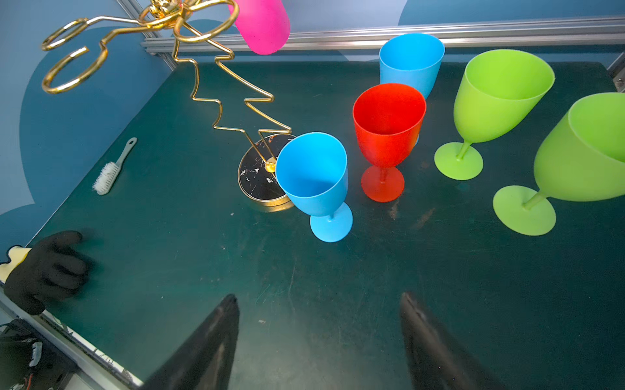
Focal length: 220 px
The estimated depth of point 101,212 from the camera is 52.3 cm.
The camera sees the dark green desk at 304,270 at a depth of 35.5 cm.
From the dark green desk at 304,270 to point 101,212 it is 52.4 cm.
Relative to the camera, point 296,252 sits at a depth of 37.2 cm.
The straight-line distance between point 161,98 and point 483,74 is 85.3 cm.
